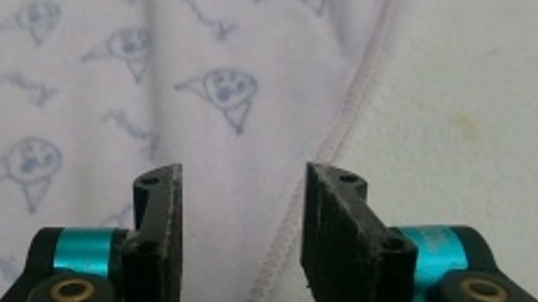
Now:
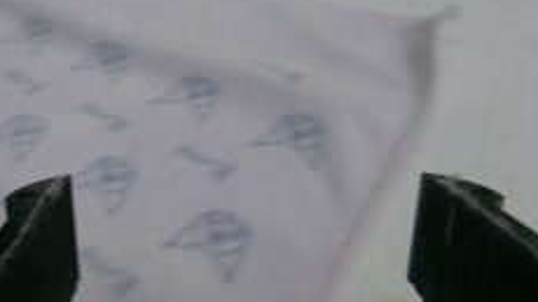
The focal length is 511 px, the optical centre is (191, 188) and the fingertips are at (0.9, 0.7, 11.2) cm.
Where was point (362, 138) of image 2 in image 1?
out of view
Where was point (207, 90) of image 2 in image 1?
out of view
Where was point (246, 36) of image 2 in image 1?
out of view
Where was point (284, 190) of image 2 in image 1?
[292, 39]
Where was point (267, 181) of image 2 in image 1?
[275, 32]
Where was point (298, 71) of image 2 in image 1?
out of view
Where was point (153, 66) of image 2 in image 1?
out of view
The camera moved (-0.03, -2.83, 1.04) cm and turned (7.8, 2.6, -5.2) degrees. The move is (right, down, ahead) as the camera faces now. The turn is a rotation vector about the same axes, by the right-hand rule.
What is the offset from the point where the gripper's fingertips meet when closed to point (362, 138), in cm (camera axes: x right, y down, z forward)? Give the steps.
Same point in image 1: out of view, so can't triangulate
Estimated depth ~ 21.2 cm
Right of the camera = (x - centre x) * depth / focal length = (362 - 191) * 21.2 / 511 = 7.1 cm
Down from the camera = (y - centre y) * depth / focal length = (138 - 188) * 21.2 / 511 = -2.1 cm
From the fingertips = (right, down, depth) - fingertips = (7.1, -2.1, 21.2) - (0.9, 0.7, 11.2) = (6.2, -2.8, 10.0) cm
Between the fingers? no
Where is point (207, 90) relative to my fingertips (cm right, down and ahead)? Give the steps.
Same point in image 1: out of view, so can't triangulate
Estimated depth ~ 24.1 cm
Right of the camera = (x - centre x) * depth / focal length = (207 - 191) * 24.1 / 511 = 0.8 cm
Down from the camera = (y - centre y) * depth / focal length = (90 - 188) * 24.1 / 511 = -4.6 cm
From the fingertips = (right, down, depth) - fingertips = (0.8, -4.6, 24.1) - (0.9, 0.7, 11.2) = (-0.1, -5.3, 12.9) cm
Between the fingers? no
